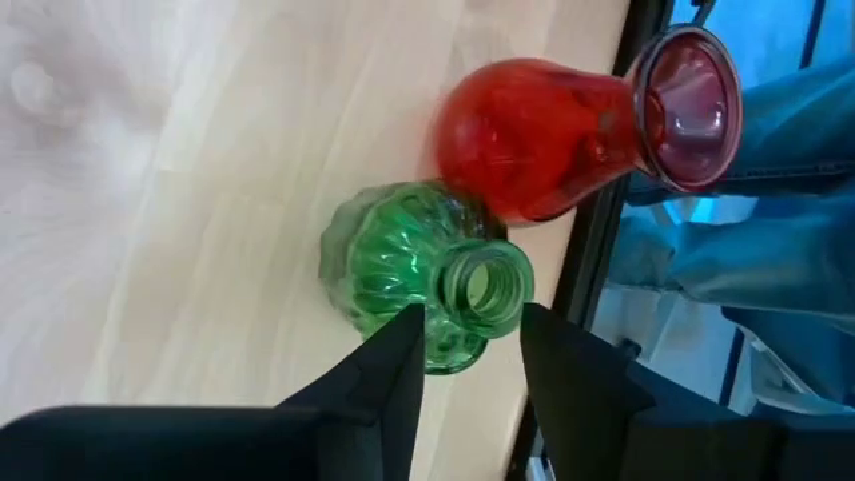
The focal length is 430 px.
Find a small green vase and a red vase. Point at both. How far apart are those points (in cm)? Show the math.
Small green vase: at (421, 275), depth ≈ 14.1 cm
Red vase: at (548, 134), depth ≈ 16.1 cm
Offset across the image ≈ 6.9 cm
Depth offset = 16.1 − 14.1 = 2.0 cm
Distance = √(offset across the image² + depth offset²) = √(6.9² + 2.0²) = 7.2 cm
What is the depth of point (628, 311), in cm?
133.1
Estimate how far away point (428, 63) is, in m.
0.189
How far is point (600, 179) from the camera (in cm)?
16.1
